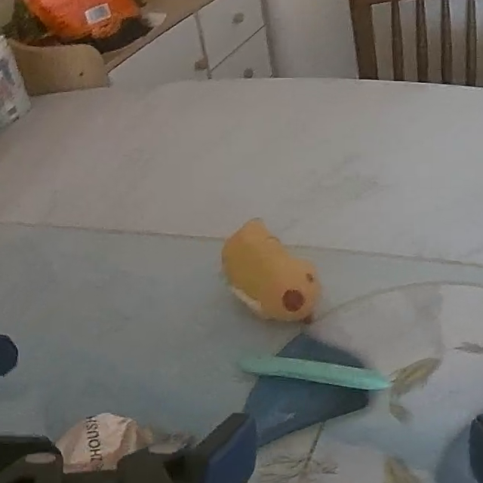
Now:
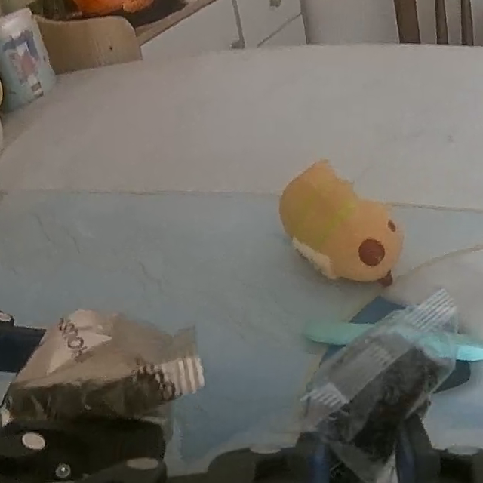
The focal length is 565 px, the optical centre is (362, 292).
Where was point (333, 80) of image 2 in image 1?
[280, 119]
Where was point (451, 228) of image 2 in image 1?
[366, 271]
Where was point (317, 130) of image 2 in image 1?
[261, 173]
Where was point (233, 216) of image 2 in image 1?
[186, 256]
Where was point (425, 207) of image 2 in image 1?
[346, 251]
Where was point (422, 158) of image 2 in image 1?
[349, 202]
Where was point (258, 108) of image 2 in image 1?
[211, 147]
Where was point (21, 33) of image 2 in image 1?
out of view
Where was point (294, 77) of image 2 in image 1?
[246, 114]
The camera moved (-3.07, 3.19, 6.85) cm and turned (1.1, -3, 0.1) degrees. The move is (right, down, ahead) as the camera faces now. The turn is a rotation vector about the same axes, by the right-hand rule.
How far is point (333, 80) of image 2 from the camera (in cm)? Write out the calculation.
Same point in image 1: (280, 119)
Lens distortion: too large to triangulate
Estimated depth ≈ 52.9 cm
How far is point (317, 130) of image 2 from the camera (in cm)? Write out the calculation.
Same point in image 1: (261, 173)
Lens distortion: too large to triangulate
Estimated depth ≈ 45.1 cm
